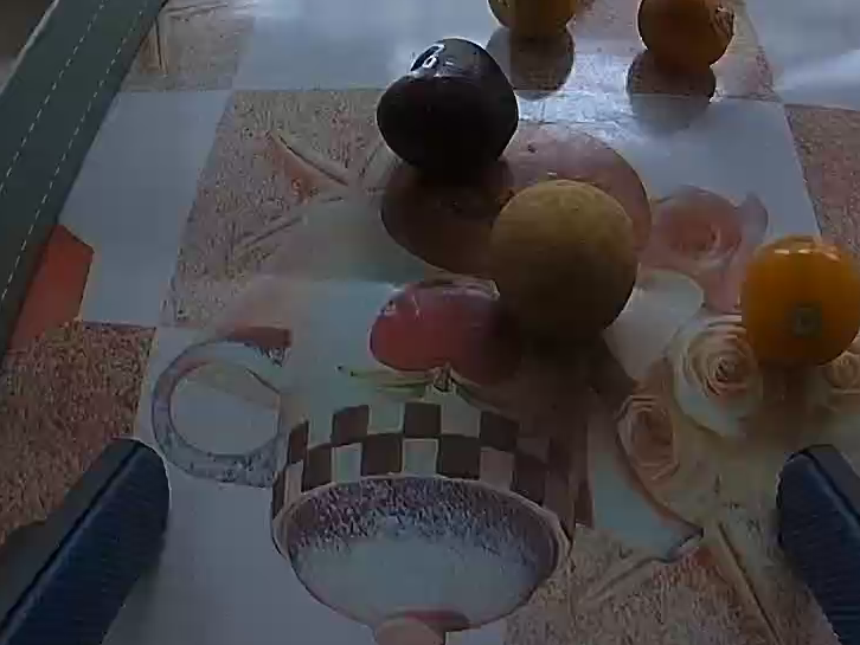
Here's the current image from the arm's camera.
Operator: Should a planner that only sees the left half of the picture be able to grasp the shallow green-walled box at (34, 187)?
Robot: yes
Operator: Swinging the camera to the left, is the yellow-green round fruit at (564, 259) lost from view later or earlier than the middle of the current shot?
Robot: earlier
